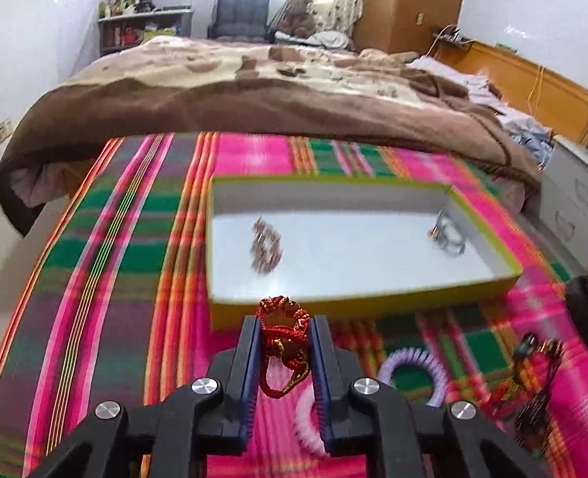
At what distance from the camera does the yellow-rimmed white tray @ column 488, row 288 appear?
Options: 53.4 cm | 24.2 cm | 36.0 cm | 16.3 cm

24.2 cm

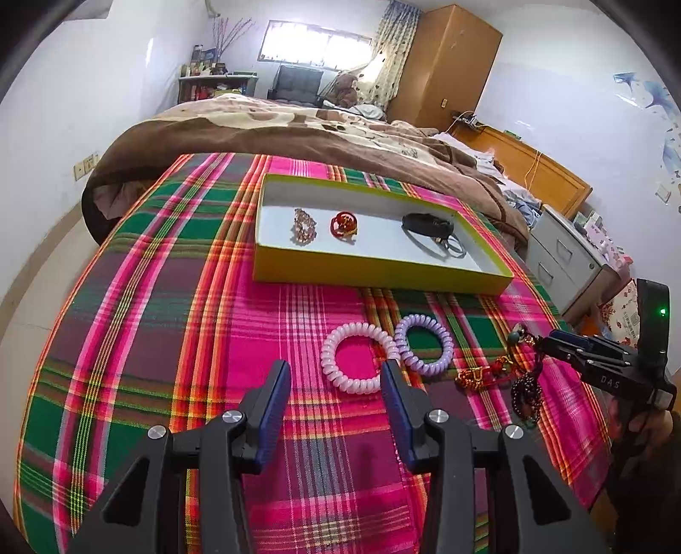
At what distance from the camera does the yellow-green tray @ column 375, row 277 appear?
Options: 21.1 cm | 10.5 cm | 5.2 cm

21.1 cm

